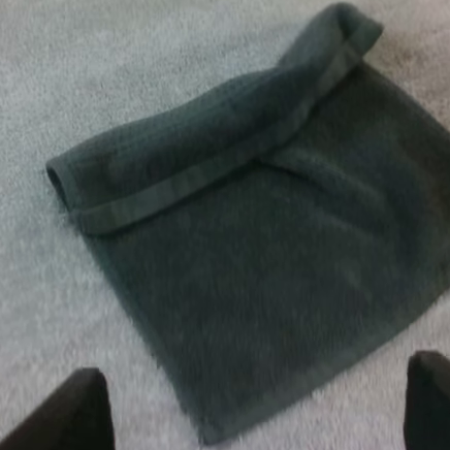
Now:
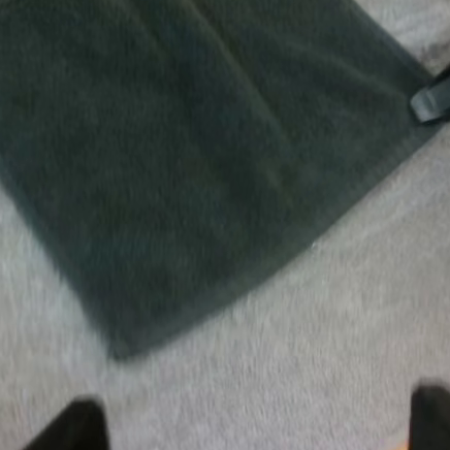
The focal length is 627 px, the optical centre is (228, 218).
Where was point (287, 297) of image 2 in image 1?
[365, 383]
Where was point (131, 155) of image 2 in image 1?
[218, 252]
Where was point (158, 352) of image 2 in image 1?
[245, 435]
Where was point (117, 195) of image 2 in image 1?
[206, 289]
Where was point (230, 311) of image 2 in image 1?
[310, 394]
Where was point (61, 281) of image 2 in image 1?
[158, 367]
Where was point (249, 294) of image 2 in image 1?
[328, 380]
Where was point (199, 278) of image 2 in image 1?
[281, 364]
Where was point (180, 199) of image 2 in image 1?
[261, 291]
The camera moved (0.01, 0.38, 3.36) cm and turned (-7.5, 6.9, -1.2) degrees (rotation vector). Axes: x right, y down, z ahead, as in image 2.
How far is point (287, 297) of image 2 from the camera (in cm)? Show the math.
Match in image 1: (365, 383)
Lens distortion: small
With the camera's turn undone = (365, 383) rotated by (7.5, -6.9, 1.2) degrees = (283, 297)
Disparity in x = 283 − 287 = -4 px, too small to triangulate
Depth ≈ 31.0 cm
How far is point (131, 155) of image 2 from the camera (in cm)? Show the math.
Match in image 1: (218, 252)
Lens distortion: small
With the camera's turn undone = (218, 252) rotated by (7.5, -6.9, 1.2) degrees = (142, 169)
Disparity in y = 169 − 155 = 14 px
Pixels from centre = 169 − 218 = -49 px
Depth = (focal length × move down − pixels from centre × move ahead) / disparity = (627 × 0.38 − (-49) × 3.36) / 14 = (238.26 − (-164.64)) / 14 = 402.9 / 14 = 28.8 cm
